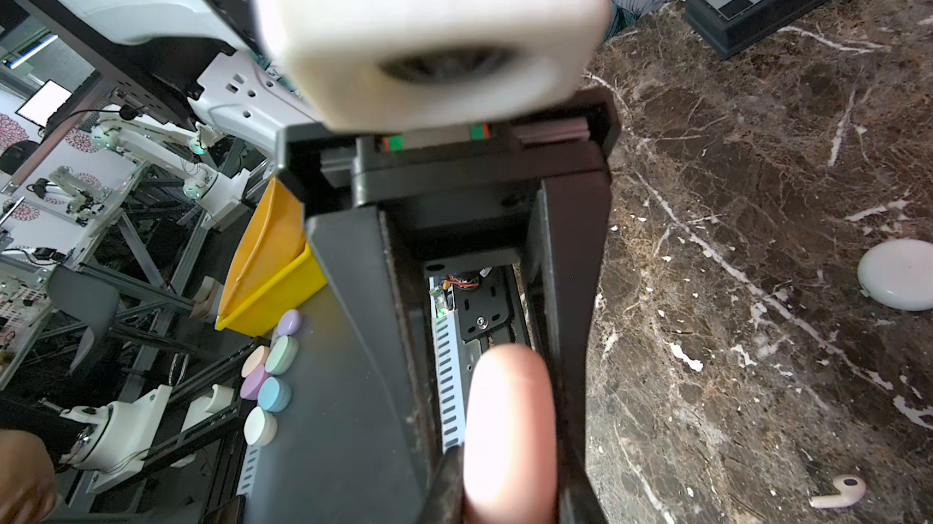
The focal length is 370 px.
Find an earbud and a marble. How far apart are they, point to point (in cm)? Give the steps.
Earbud: pixel (849, 485), depth ~ 23.1 cm
Marble: pixel (853, 137), depth ~ 33.4 cm
Offset across the image ~ 25.7 cm
Depth offset = 33.4 - 23.1 = 10.3 cm
Straight-line distance = sqrt(offset across the image**2 + depth offset**2) = sqrt(25.7**2 + 10.3**2) = 27.7 cm
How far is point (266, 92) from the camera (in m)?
0.33
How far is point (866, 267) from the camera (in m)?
0.27
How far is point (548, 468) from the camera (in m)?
0.08
